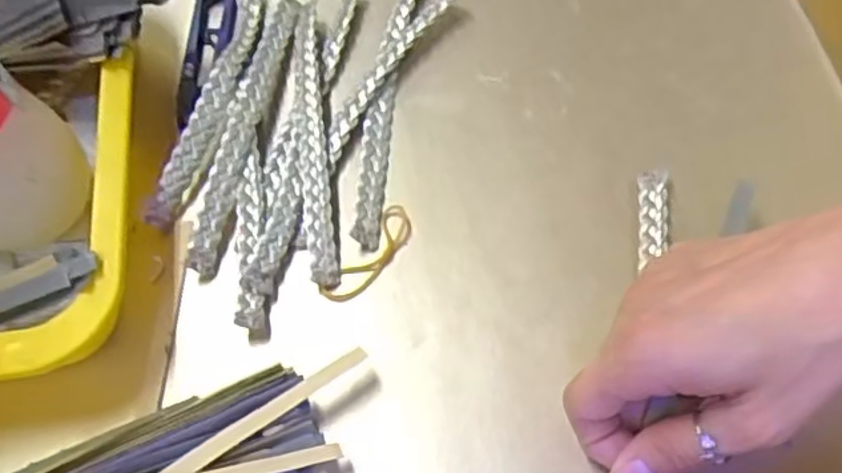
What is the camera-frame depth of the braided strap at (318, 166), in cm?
37.2
